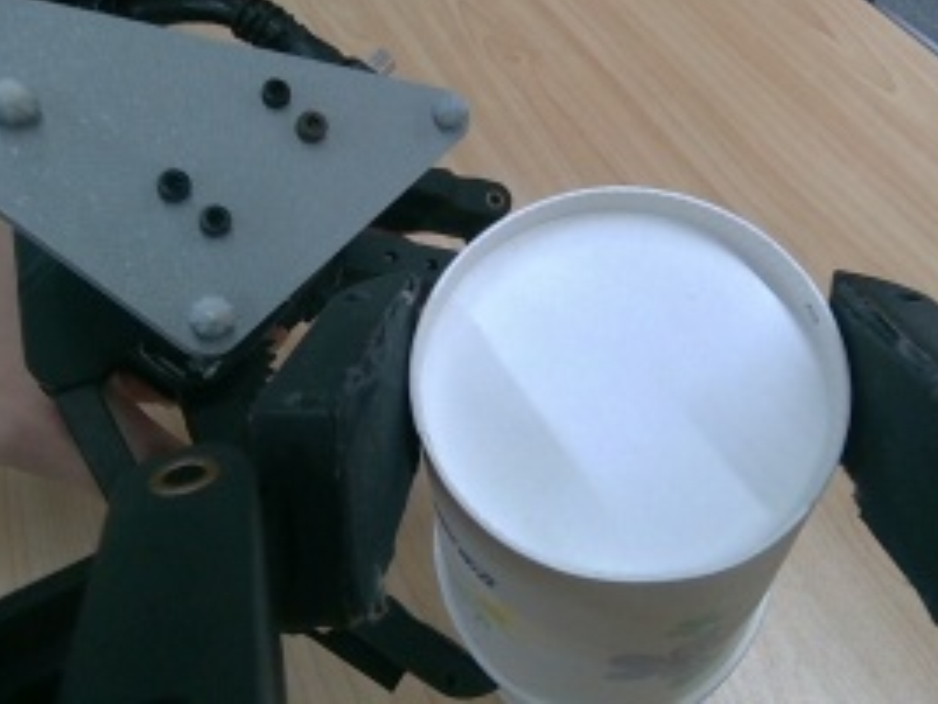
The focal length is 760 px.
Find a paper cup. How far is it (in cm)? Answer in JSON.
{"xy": [631, 380], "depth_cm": 8.6}
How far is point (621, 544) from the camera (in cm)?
7.6
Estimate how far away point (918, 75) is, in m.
0.41
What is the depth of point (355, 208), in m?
0.12
